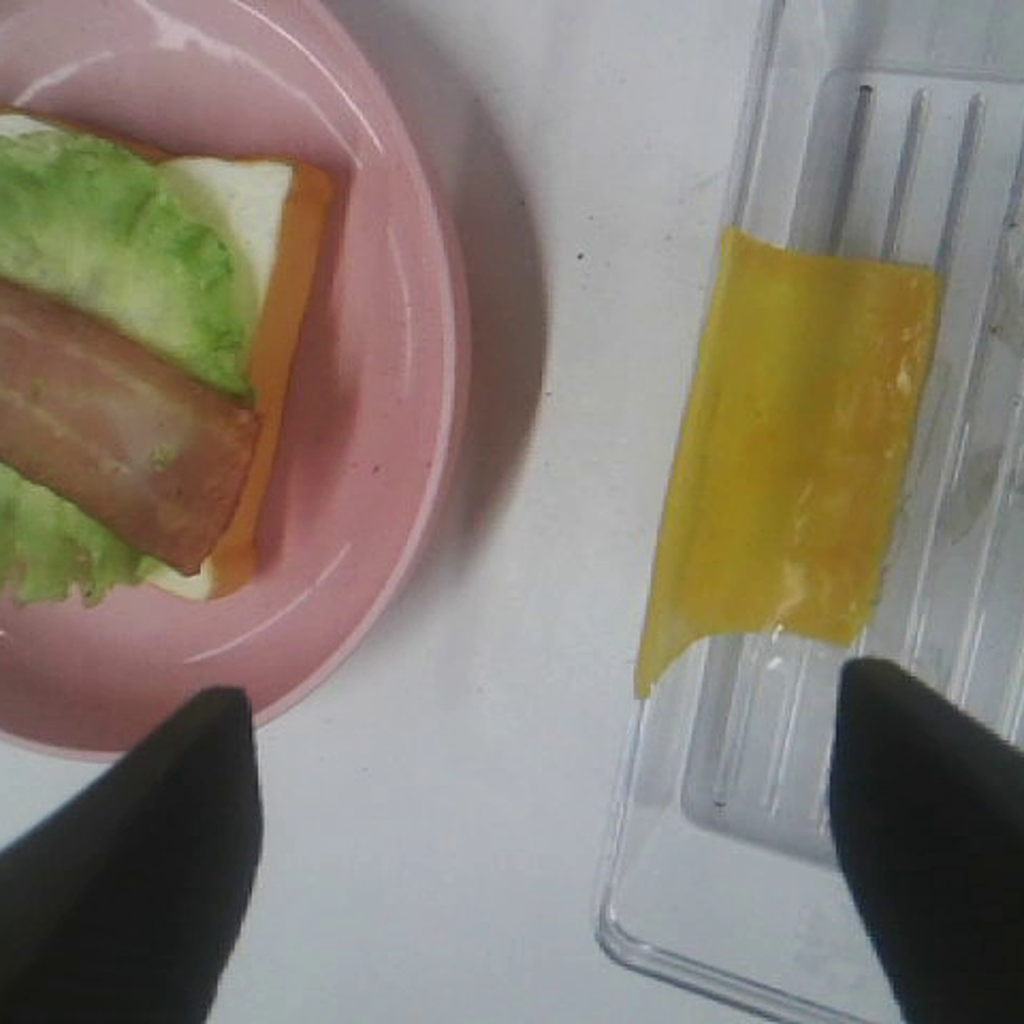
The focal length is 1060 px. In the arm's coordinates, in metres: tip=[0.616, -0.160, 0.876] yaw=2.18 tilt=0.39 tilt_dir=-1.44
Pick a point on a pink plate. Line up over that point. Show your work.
Pink plate: at (190, 75)
Spot straight below the gripper: (660, 579)
Gap right in the image ~ -0.139 m
Gap up in the image ~ 0.102 m
Image right, in the arm's axes = (cos(yaw), sin(yaw)) = (cos(2.18), sin(2.18)) = (-0.572, 0.820)
Image up, in the arm's axes = (-sin(yaw), cos(yaw)) = (-0.820, -0.572)
Move = gap right * image right + gap up * image up = -0.139 * (-0.572, 0.820) + 0.102 * (-0.820, -0.572) = (-0.004, -0.172) m
Target = tip + move = (0.616, -0.160) + (-0.004, -0.172) = (0.612, -0.332) m
Distance to move = sqrt((-0.004)**2 + (-0.172)**2) = 0.172 m
Lined up already (within 0.02 m)? 0.172 >= 0.02, so no
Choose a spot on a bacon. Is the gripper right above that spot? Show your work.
Bacon: at (28, 378)
Spot straight below the gripper: (660, 579)
Gap right in the image ~ -0.169 m
Gap up in the image ~ 0.025 m
Image right, in the arm's axes = (cos(yaw), sin(yaw)) = (cos(2.18), sin(2.18)) = (-0.572, 0.820)
Image up, in the arm's axes = (-sin(yaw), cos(yaw)) = (-0.820, -0.572)
Move = gap right * image right + gap up * image up = -0.169 * (-0.572, 0.820) + 0.025 * (-0.820, -0.572) = (0.076, -0.153) m
Target = tip + move = (0.616, -0.160) + (0.076, -0.153) = (0.692, -0.313) m
Distance to move = sqrt(0.076**2 + (-0.153)**2) = 0.171 m
Lined up (within 0.02 m)? 0.171 >= 0.02, so no
